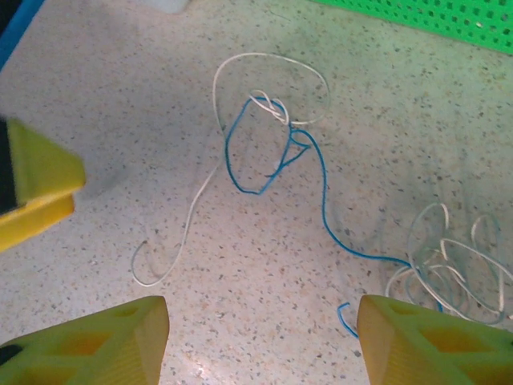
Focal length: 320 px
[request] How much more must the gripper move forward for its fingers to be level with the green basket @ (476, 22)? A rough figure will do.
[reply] ~0.14 meters
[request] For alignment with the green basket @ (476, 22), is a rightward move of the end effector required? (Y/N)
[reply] Y
